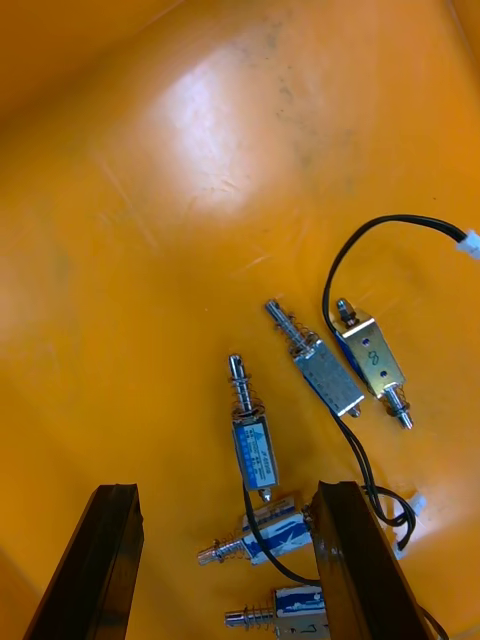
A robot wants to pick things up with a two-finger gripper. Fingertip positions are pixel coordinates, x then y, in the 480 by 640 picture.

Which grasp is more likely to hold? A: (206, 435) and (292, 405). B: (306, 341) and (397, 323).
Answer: A

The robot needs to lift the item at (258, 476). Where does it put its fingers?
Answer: [[205, 423], [292, 406]]

